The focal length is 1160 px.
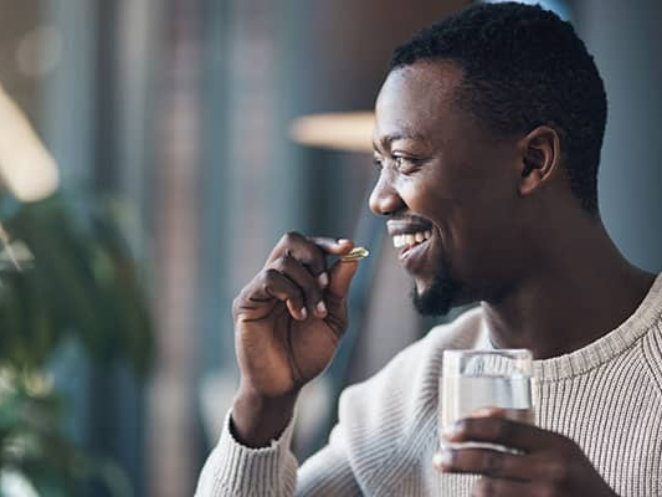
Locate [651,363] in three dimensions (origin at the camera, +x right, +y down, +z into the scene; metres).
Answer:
(0.36, 0.13, 1.30)

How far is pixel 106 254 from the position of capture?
274 cm

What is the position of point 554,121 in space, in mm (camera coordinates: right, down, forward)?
(254, -145, 1310)

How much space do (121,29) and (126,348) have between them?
1.32 metres

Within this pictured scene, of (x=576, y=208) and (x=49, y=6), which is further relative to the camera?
(x=49, y=6)

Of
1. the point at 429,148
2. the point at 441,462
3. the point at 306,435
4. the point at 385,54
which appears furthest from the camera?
the point at 306,435

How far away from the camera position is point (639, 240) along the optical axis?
2.32 meters

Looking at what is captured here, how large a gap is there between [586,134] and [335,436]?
0.53 meters

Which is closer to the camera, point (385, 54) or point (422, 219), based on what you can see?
point (422, 219)

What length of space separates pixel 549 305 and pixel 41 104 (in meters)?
2.55

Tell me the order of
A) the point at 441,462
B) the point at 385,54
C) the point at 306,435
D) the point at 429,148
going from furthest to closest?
the point at 306,435 > the point at 385,54 > the point at 429,148 > the point at 441,462

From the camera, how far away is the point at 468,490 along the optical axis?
4.51 feet

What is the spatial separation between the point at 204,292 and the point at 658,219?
1.95m

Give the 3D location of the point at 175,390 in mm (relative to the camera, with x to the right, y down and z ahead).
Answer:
(-516, 473, 3873)

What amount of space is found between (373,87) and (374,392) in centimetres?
78

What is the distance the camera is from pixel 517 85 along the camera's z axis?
1294mm

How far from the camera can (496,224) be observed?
1.30m

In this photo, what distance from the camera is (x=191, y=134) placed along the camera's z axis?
12.8ft

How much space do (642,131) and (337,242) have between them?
1169mm

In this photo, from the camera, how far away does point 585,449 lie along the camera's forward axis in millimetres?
1314

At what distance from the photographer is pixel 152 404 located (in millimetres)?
3753

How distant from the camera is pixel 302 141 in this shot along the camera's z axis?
243cm

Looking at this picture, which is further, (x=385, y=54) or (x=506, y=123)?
(x=385, y=54)
